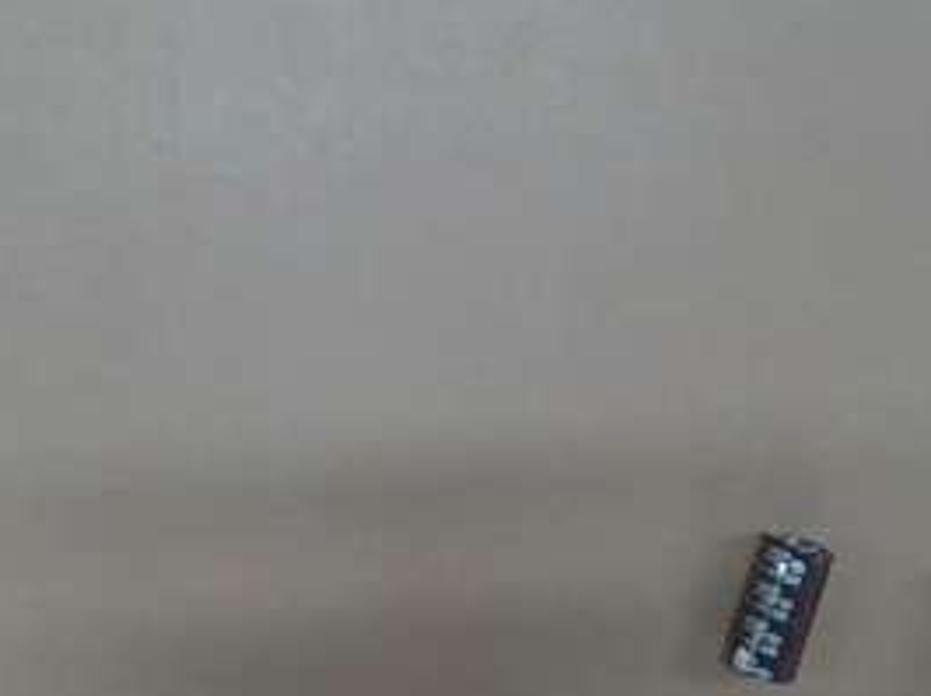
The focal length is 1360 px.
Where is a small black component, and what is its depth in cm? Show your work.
Pixel: (782, 606)
Opposite edges: (752, 679), (800, 537)
Apparent span = sqrt((800 - 752)^2 + (679 - 537)^2) = 150 px
Physical span ≈ 6.6 cm
Depth = focal length * physical span / apparent span = 1360 * 6.6 / 150 = 59.8 cm
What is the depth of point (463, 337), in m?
0.600
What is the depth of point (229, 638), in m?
0.619
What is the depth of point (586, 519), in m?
0.610
